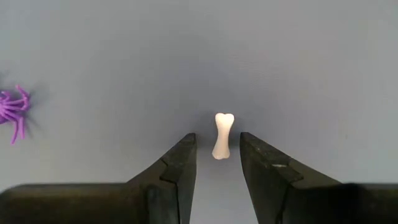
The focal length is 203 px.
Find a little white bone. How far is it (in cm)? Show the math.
Position in the image: (222, 135)
Endpoints: (221, 159), (224, 113)
Apparent size = √((224 - 221)² + (159 - 113)²) = 46 px
Actual size ≈ 2.5 cm
Distance from the camera = focal length · actual size / apparent size = 203 · 2.5 / 46 = 11.0 cm
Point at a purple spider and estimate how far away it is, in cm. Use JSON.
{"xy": [12, 112], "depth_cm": 9.9}
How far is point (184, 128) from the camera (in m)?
0.106
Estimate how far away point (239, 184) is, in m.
0.117
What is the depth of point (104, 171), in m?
0.111
